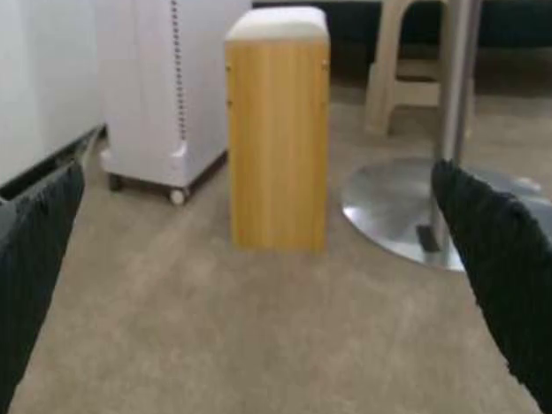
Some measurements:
The range from the camera to point (480, 67) is 93.3 inches.
The camera is separated from point (363, 84) by 87.3 inches.
The camera sees point (405, 194) at a depth of 50.6 inches.
Measured from the camera, point (439, 335) is 34.2 inches away.
